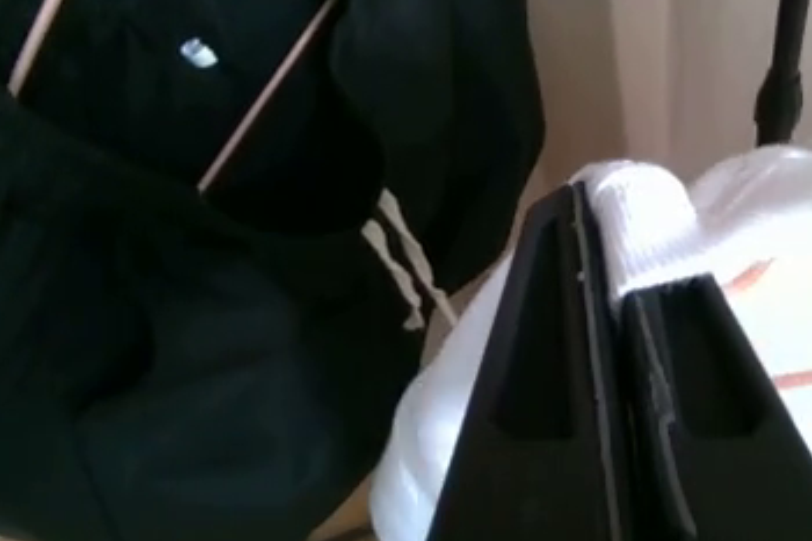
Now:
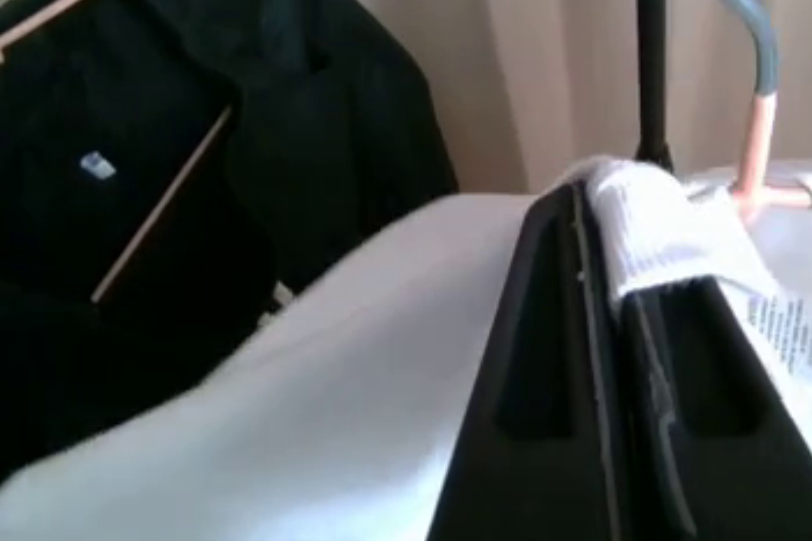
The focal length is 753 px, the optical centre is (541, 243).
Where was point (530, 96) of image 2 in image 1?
[632, 22]
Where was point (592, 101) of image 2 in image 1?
[697, 31]
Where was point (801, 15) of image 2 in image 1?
out of view
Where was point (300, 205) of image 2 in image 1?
[400, 110]
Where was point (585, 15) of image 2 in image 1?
out of view
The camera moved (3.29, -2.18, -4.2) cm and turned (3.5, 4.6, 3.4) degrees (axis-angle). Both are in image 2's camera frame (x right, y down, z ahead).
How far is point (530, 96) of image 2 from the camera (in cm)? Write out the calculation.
Same point in image 1: (632, 22)
Lens distortion: small
With the camera's turn undone = (632, 22) rotated by (-3.5, -4.6, -3.4) degrees = (559, 69)
Shift in x = 559 − 530 = 29 px
Pixels from centre = 559 − 541 = 18 px
Depth = (focal length × move right − pixels from centre × move ahead) ÷ shift = (753 × 3.29 − 18 × (-4.2)) ÷ 29 = (2477.37 − (-75.6)) ÷ 29 = 2552.97 ÷ 29 = 88.0 cm
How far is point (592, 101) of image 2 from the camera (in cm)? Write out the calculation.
Same point in image 1: (697, 31)
Lens distortion: small
With the camera's turn undone = (697, 31) rotated by (-3.5, -4.6, -3.4) degrees = (622, 75)
Shift in x = 622 − 592 = 30 px
Pixels from centre = 622 − 541 = 81 px
Depth = (focal length × move right − pixels from centre × move ahead) ÷ shift = (753 × 3.29 − 81 × (-4.2)) ÷ 30 = (2477.37 − (-340.2)) ÷ 30 = 2817.57 ÷ 30 = 93.9 cm
